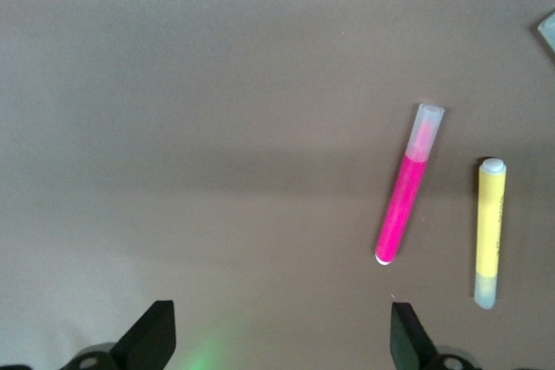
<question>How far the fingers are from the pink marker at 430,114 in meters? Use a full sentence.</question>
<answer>Measured from the fingertips, the pink marker at 430,114 is 0.152 m away.</answer>
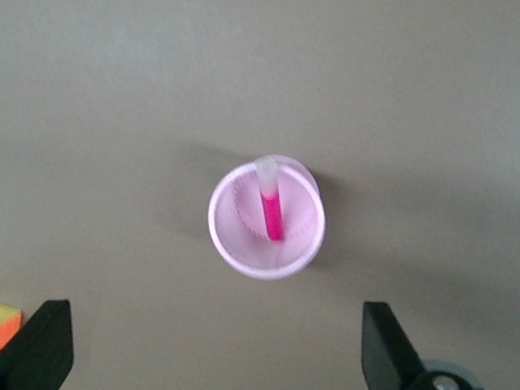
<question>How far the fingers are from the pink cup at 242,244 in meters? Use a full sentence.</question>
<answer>Measured from the fingertips, the pink cup at 242,244 is 0.269 m away.</answer>
